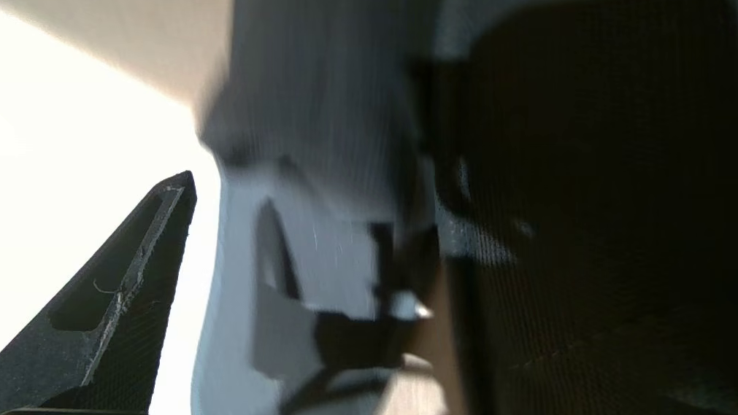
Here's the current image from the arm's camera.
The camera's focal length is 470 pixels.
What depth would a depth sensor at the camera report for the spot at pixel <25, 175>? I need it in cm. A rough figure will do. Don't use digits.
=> twenty centimetres
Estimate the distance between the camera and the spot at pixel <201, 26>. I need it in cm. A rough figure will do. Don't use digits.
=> eighteen centimetres
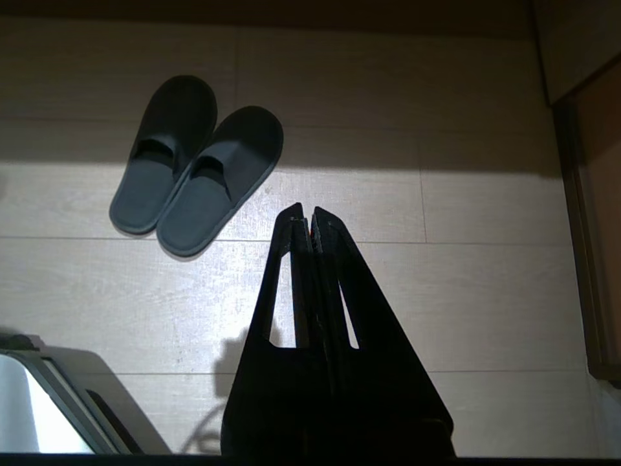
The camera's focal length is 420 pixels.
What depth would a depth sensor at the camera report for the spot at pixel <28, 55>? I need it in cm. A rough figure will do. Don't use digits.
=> sixty-six centimetres
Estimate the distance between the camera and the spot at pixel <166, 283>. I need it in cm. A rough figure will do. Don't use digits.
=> sixty-one centimetres
